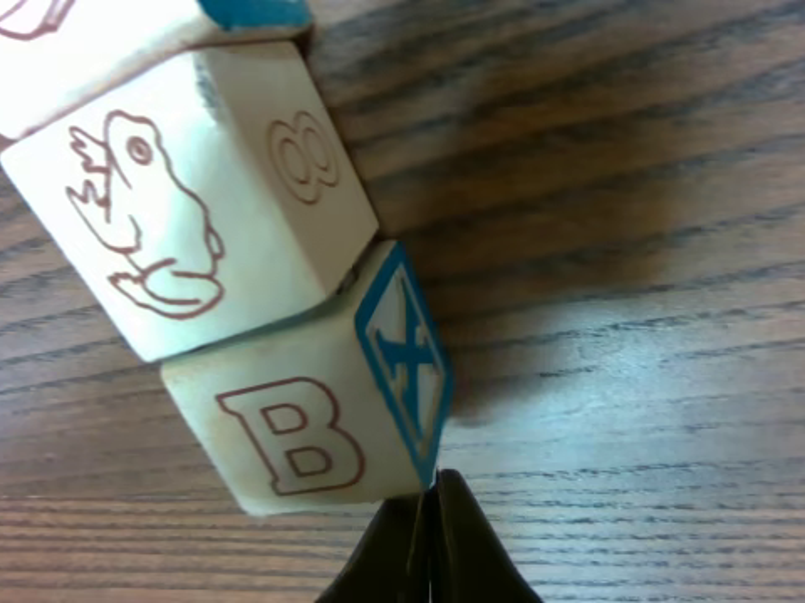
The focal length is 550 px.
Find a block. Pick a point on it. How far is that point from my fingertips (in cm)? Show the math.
Where the fingertips would meet: pixel (426, 498), depth ≈ 9.5 cm
Block: pixel (188, 185), depth ≈ 6.0 cm
Ahead = object depth − fingertip depth = 6.0 − 9.5 = -3.5 cm
Right of the fingertips ≈ -2.6 cm
Down from the fingertips ≈ -4.7 cm
Distance = √(ahead² + right² + down²) = √((-3.5)² + (-2.6)² + (-4.7)²) = 6.4 cm
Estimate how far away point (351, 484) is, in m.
0.077
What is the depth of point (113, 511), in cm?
13.9
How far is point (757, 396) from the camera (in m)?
0.096
